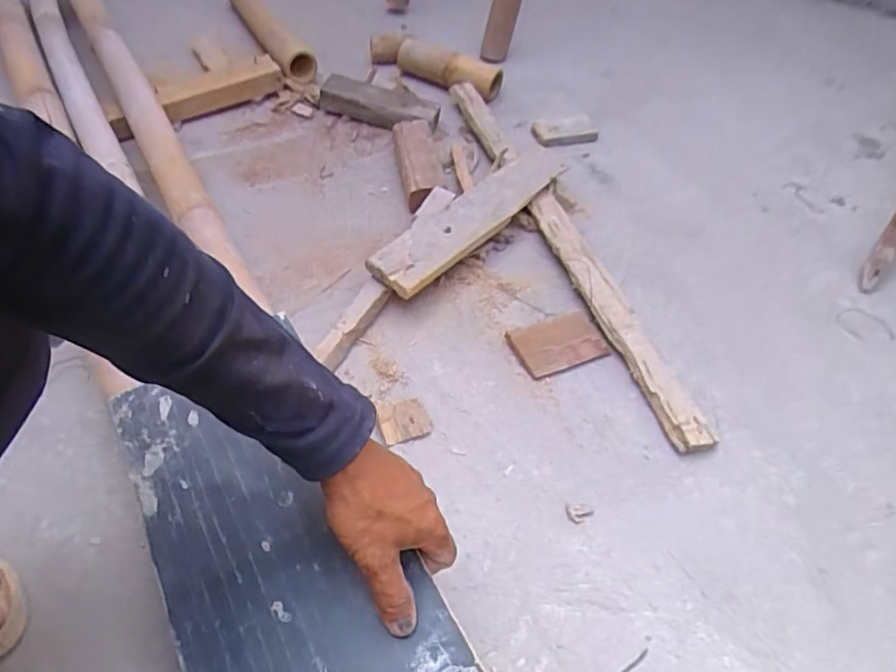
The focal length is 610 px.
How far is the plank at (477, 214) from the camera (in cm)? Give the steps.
Endpoints: (381, 283), (555, 154)
Actual size: about 31.4 cm
Size in the image = sqrt((555 - 381)^2 + (283 - 154)^2) = 217 px
Depth = focal length * actual size / size in the image = 610 * 31.4 / 217 = 88.3 cm
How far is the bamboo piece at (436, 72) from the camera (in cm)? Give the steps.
Endpoints: (370, 44), (501, 87)
Actual size: about 26.7 cm
Size in the image = sqrt((501 - 370)^2 + (87 - 44)^2) = 138 px
Depth = focal length * actual size / size in the image = 610 * 26.7 / 138 = 118.0 cm
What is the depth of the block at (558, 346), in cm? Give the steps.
Endpoints: (516, 358), (598, 329)
Actual size: about 11.2 cm
Size in the image = sqrt((598 - 516)^2 + (358 - 329)^2) = 87 px
Depth = focal length * actual size / size in the image = 610 * 11.2 / 87 = 78.5 cm
